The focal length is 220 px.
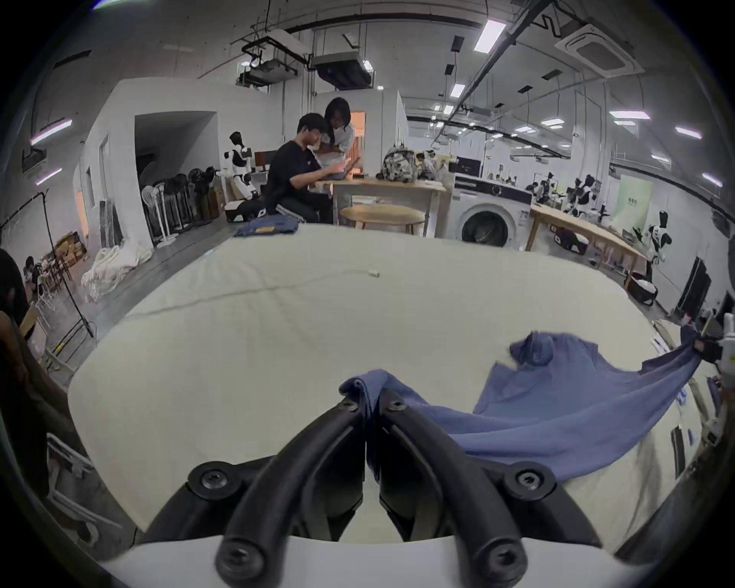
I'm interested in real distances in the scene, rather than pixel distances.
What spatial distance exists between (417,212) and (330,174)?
0.772 metres

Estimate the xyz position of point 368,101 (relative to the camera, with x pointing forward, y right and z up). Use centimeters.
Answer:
(445.2, 0.6, 529.9)

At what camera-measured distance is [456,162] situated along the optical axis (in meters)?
1.524

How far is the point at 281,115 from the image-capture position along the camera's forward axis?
4.389 metres

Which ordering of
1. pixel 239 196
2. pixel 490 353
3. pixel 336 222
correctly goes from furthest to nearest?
pixel 239 196, pixel 336 222, pixel 490 353

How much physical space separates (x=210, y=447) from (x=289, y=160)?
5.491 feet

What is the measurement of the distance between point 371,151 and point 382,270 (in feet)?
20.030

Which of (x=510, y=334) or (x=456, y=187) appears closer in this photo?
(x=510, y=334)

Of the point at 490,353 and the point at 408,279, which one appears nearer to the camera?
the point at 490,353

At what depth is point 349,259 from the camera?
67.5 cm

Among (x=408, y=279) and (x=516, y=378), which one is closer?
(x=516, y=378)

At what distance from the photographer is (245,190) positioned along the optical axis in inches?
117.73

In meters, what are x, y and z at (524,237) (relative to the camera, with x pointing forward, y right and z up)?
(1.294, 1.141, 0.419)

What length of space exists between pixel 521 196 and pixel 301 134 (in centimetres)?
163.4

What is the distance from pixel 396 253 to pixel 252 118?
5.795 metres

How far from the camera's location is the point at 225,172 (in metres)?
2.667

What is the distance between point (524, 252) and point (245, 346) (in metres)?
1.156

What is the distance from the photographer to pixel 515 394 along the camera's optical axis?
298 mm

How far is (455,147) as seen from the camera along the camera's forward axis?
6295mm

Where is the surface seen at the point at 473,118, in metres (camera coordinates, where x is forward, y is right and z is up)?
(5.533, 3.806, 6.351)

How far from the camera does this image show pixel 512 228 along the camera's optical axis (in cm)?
128.2

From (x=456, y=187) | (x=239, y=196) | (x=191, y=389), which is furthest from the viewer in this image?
(x=239, y=196)

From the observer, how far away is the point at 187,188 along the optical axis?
3023mm
